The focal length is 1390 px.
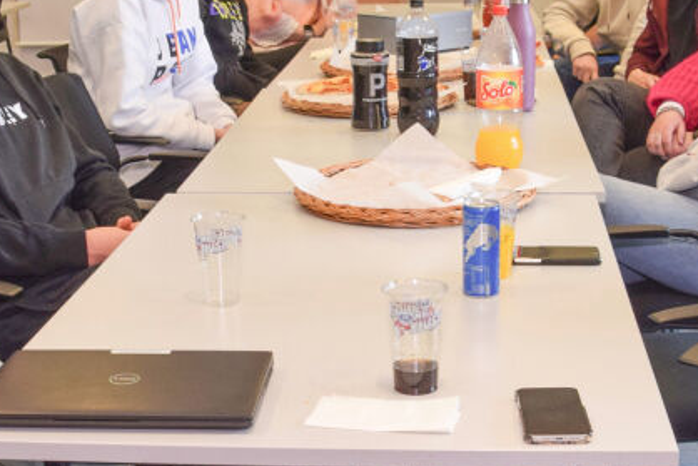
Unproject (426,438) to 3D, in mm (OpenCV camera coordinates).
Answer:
(84, 221, 1504)

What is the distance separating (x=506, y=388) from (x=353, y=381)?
0.60ft

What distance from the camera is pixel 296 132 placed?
3.29m

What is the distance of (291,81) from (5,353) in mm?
1677

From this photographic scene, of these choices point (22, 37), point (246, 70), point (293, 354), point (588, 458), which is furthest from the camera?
point (22, 37)

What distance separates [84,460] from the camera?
5.05 feet

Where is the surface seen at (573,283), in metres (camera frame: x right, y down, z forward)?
(0.33, 0.07, 2.04)

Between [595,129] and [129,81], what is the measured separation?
1.34m

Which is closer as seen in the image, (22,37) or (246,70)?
(246,70)

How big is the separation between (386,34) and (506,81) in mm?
1245

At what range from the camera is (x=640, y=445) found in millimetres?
1474

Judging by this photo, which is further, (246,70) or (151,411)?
(246,70)

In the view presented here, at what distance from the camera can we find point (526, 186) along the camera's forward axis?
251cm

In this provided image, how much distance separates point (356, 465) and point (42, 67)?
7208 millimetres

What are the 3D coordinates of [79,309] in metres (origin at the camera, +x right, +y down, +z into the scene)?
(-0.38, 0.11, 1.96)

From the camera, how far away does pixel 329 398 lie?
161cm

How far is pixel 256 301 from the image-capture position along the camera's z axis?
78.1 inches

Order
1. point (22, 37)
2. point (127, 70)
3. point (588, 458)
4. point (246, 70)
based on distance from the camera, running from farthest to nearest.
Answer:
point (22, 37) > point (246, 70) > point (127, 70) > point (588, 458)

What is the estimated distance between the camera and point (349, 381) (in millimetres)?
1673

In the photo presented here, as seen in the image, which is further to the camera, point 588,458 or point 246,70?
point 246,70

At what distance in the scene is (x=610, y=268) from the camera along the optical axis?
2109 millimetres

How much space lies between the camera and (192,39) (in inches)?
165

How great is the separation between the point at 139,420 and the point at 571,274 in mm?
800
